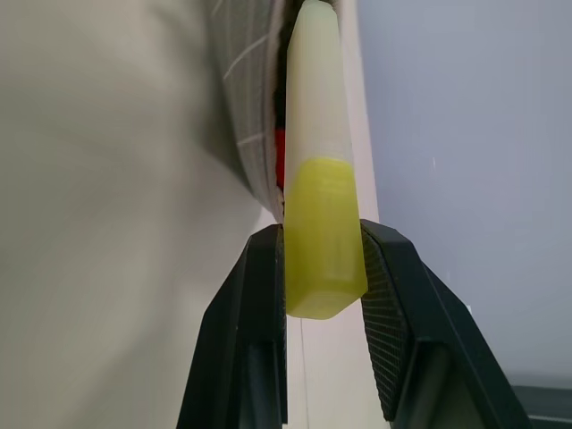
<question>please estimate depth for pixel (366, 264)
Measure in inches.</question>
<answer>Around 3.2 in</answer>
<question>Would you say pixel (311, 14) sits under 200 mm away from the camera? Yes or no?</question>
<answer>Yes</answer>
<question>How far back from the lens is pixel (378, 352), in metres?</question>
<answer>Around 0.074 m</answer>
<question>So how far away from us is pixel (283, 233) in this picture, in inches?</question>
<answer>Around 3.7 in</answer>
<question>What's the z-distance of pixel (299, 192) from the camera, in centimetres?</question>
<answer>Around 9.3 cm</answer>
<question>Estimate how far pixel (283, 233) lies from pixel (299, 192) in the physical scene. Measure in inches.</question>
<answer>Around 0.5 in</answer>
